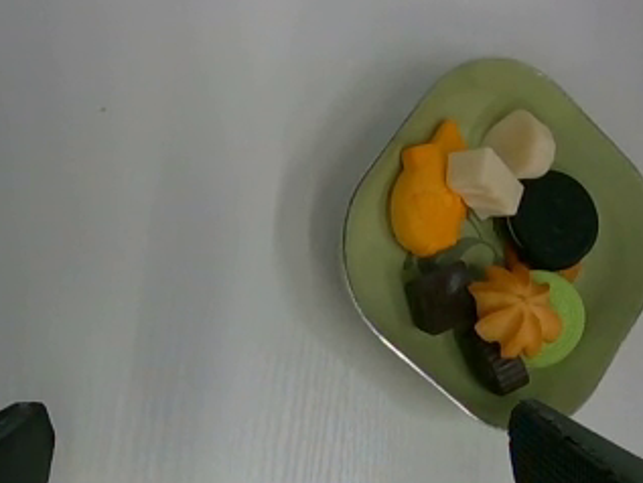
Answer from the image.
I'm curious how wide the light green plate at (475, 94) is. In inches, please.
5.5
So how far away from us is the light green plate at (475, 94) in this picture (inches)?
13.7
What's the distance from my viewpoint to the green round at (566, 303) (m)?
0.359
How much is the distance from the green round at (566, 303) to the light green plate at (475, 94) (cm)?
10.2
